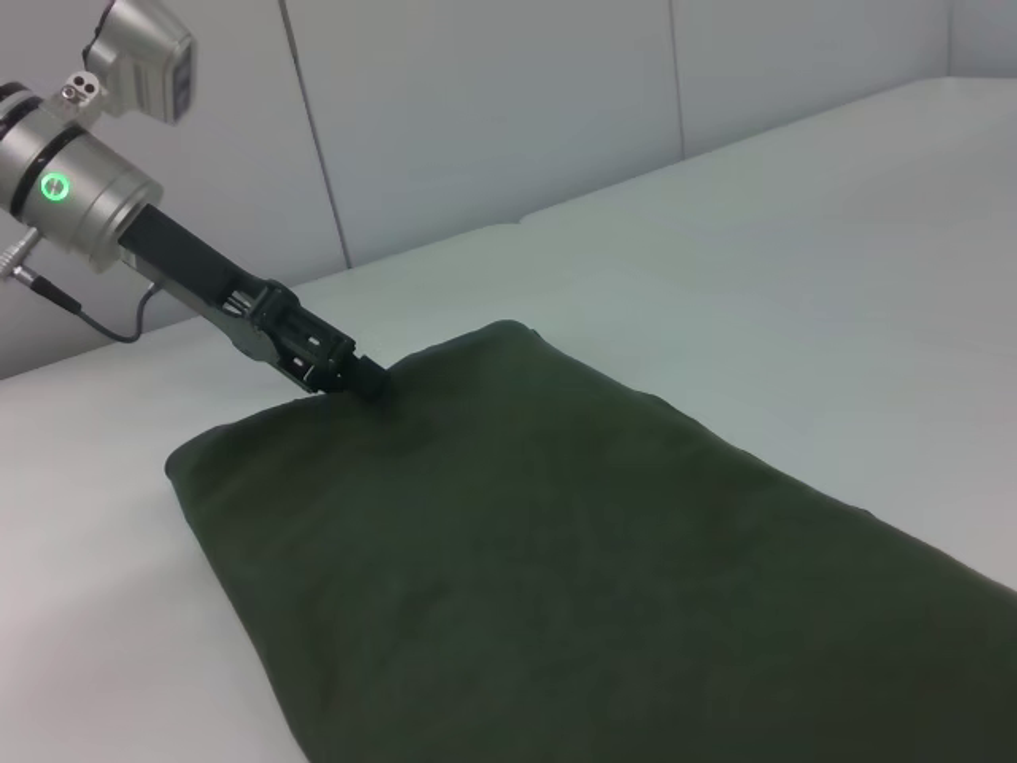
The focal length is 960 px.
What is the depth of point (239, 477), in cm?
52.7
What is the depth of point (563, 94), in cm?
92.5
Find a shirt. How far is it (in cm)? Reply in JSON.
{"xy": [541, 555], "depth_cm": 41.0}
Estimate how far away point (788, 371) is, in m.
0.528
